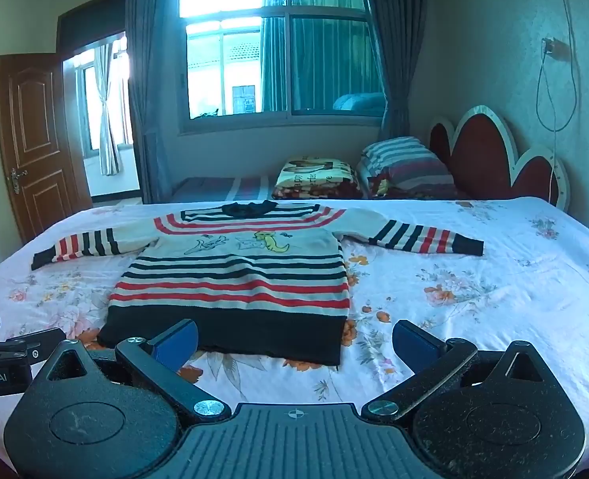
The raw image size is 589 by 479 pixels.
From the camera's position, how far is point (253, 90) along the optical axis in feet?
6.91

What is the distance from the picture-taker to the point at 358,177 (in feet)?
6.49

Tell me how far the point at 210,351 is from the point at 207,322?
0.06 m

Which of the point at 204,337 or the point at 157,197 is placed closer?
the point at 204,337

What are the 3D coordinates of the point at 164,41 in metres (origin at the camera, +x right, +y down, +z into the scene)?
(-0.965, -1.477, 1.674)

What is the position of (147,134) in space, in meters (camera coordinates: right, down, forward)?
(-1.067, -0.769, 1.861)

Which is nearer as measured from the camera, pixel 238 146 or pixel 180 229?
pixel 180 229

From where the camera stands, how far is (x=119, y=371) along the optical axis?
7.5 cm

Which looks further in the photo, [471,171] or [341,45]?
[341,45]

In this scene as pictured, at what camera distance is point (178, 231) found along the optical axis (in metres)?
0.69

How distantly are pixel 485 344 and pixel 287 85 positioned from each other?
2.12 m

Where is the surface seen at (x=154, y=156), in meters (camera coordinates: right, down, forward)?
(-1.029, -0.622, 1.947)

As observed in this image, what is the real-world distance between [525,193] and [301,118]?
1.60 meters

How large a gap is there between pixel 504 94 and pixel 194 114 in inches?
85.41

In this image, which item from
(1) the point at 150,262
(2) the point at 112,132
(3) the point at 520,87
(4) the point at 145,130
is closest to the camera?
(1) the point at 150,262

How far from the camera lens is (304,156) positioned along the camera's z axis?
82.16 inches

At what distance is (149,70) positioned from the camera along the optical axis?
65.46 inches

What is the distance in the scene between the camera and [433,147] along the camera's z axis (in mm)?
2023

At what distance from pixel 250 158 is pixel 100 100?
2.70 m

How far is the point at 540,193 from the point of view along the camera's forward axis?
100.0 cm

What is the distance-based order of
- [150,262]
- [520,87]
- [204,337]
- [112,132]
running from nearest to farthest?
[204,337]
[150,262]
[520,87]
[112,132]

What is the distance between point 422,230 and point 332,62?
6.454ft

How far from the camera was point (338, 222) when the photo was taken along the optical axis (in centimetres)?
70.5
